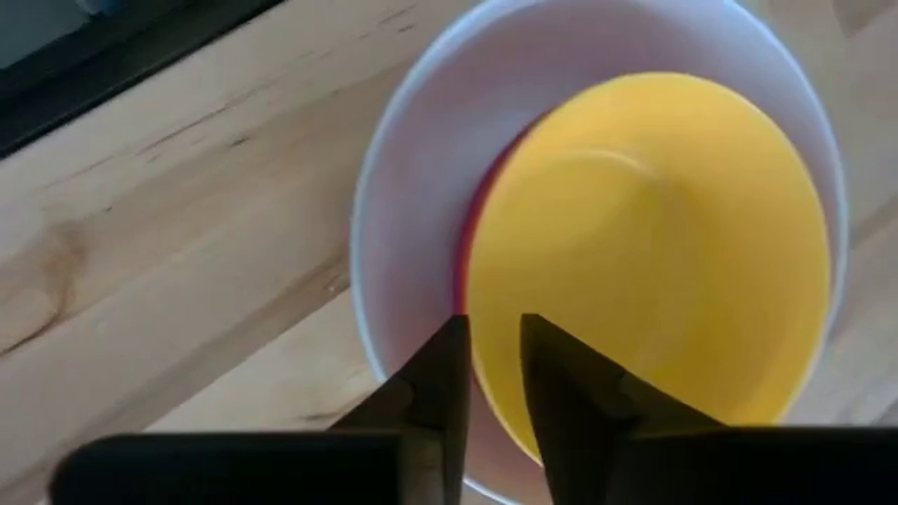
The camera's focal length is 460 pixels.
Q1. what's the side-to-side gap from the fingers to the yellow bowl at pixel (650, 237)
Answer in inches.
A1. Estimate: 2.3 in to the right.

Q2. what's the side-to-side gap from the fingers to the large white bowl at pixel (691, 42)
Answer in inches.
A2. Estimate: 2.6 in to the right.

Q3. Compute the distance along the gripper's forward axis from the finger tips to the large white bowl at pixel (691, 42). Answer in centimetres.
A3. Roughly 6.9 cm.

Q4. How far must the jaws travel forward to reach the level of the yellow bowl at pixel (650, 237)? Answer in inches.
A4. I'd say 2.4 in.

